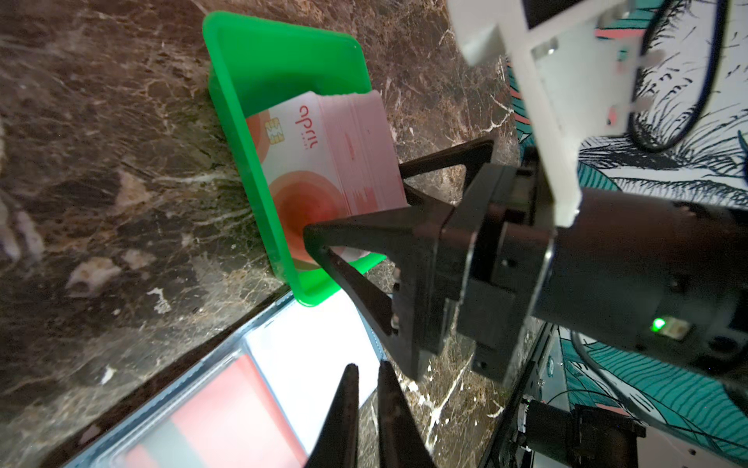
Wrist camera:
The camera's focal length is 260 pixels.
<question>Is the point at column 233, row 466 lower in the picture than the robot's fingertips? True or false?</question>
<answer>True.</answer>
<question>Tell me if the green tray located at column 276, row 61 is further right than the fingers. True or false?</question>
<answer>false</answer>
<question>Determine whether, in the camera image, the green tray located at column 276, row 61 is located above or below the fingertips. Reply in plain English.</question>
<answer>In the camera image, the green tray located at column 276, row 61 is above the fingertips.</answer>
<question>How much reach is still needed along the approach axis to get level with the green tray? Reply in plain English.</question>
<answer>Still 4.1 in.</answer>
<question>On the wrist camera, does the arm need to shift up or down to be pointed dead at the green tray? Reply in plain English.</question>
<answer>The answer is up.</answer>
